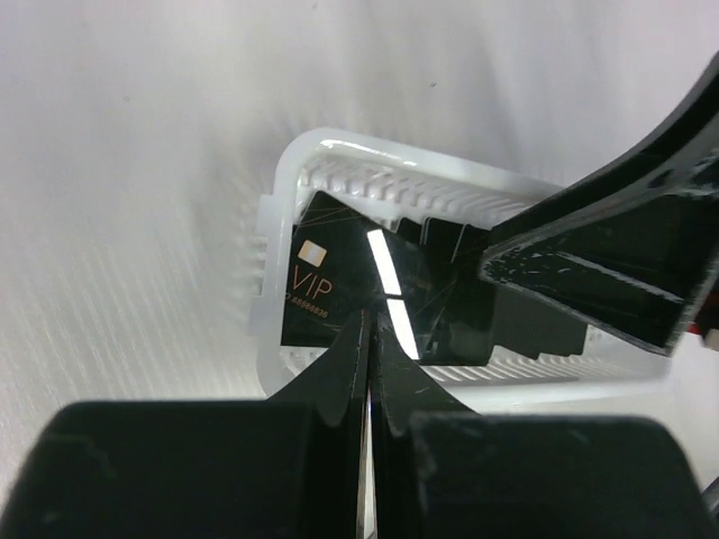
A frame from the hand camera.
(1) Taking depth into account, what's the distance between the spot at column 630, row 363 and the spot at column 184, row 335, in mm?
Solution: 281 mm.
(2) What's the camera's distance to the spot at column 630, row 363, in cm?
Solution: 29.4 cm.
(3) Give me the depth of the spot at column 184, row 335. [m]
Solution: 0.178 m.
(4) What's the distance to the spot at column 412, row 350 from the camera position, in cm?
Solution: 21.6 cm.
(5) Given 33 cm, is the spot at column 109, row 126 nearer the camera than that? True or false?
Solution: True.
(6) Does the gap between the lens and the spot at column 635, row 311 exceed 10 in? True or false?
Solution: False.
